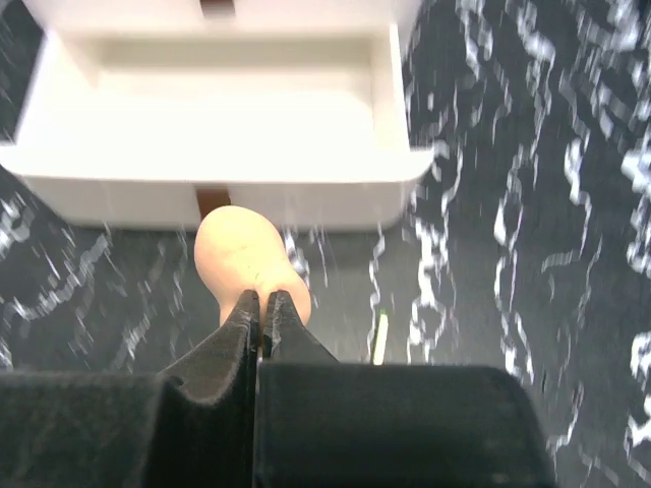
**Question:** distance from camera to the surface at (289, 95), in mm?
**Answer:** 373

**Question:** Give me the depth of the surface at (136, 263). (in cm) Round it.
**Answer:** 31

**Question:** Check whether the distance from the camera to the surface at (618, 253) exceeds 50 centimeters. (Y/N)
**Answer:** N

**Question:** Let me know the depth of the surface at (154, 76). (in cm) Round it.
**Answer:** 37

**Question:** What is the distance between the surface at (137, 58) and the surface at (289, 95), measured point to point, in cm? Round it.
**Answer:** 14

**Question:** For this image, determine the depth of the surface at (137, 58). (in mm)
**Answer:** 371

